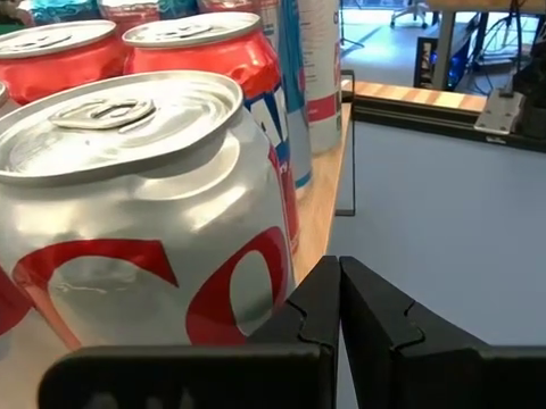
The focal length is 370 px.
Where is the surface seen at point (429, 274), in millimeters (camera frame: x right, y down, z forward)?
(177, 79, 401)

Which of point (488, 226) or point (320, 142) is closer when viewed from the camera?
point (320, 142)

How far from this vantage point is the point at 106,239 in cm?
7.6

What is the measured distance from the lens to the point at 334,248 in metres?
0.459

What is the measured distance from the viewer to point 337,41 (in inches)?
10.02

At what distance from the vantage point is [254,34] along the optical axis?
14.7cm

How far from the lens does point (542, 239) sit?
1.381 ft

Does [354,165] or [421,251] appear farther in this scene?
[354,165]

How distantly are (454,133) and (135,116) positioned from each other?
0.639 metres

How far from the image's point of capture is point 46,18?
20.8 cm

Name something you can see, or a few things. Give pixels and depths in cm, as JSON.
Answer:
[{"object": "silver Diet Coke can", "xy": [134, 216], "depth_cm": 7.7}]

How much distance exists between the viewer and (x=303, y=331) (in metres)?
0.062

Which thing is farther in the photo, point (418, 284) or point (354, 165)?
point (354, 165)

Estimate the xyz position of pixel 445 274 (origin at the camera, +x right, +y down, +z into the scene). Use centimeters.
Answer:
(19.4, 7.9, 39.8)

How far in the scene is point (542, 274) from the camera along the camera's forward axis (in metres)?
0.378

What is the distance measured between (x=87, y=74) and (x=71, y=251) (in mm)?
105

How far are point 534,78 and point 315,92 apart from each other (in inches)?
16.70

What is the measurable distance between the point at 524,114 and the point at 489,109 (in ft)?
0.254
